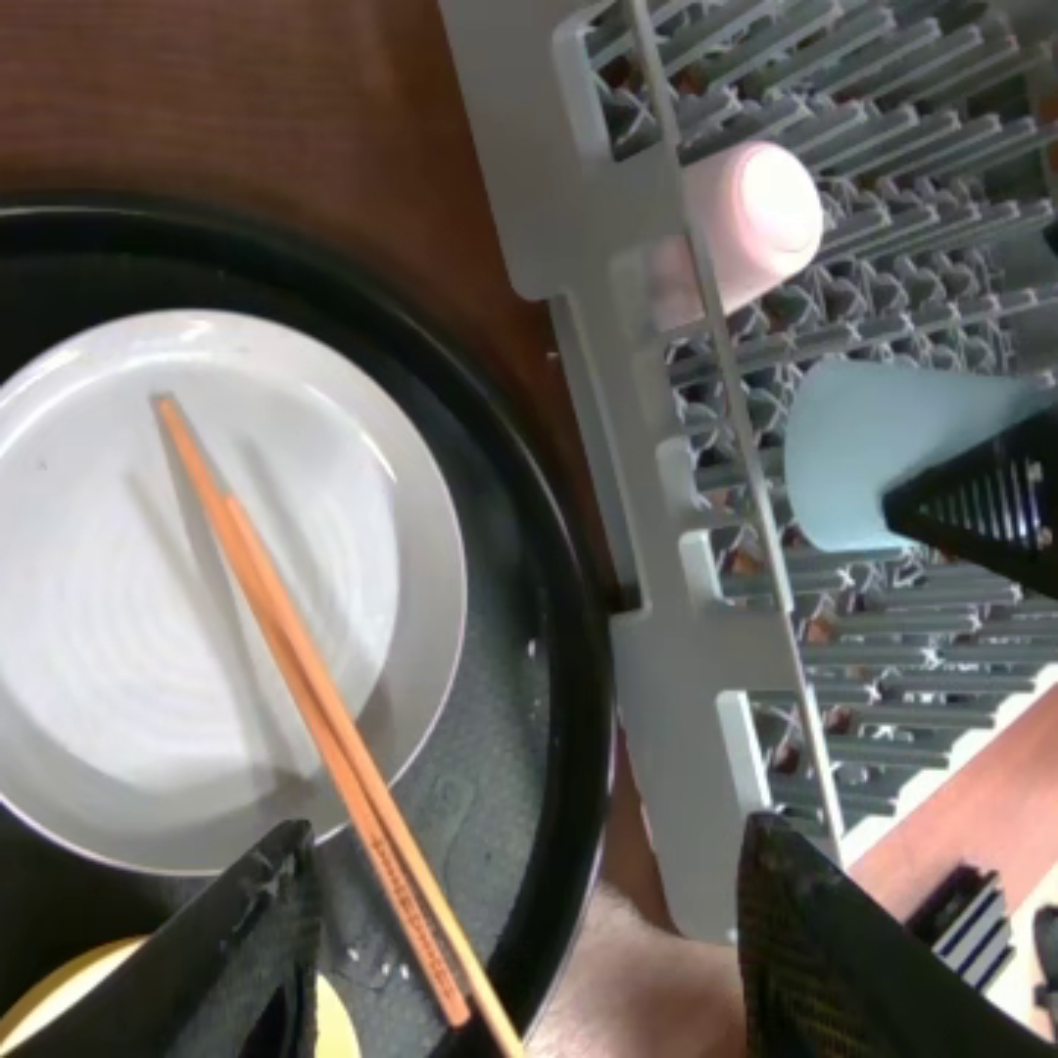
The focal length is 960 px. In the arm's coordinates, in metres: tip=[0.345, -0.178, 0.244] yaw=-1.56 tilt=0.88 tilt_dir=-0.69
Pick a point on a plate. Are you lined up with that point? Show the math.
Plate: pixel (113, 706)
Spot straight below the gripper: (30, 747)
Offset right in the image ≈ 0.025 m
Offset up in the image ≈ 0.013 m
Image right, in the arm's axes = (cos(yaw), sin(yaw)) = (cos(-1.56), sin(-1.56)) = (0.011, -1.000)
Image up, in the arm's axes = (-sin(yaw), cos(yaw)) = (1.000, 0.011)
Move = offset right × image right + offset up × image up = 0.025 × (0.011, -1.000) + 0.013 × (1.000, 0.011) = (0.013, -0.025) m
Goal = tip + move = (0.345, -0.178) + (0.013, -0.025) = (0.358, -0.203) m
Distance to move = √(0.013² + (-0.025)²) = 0.028 m
Lined up (within 0.02 m)? 0.028 ≥ 0.02, so no
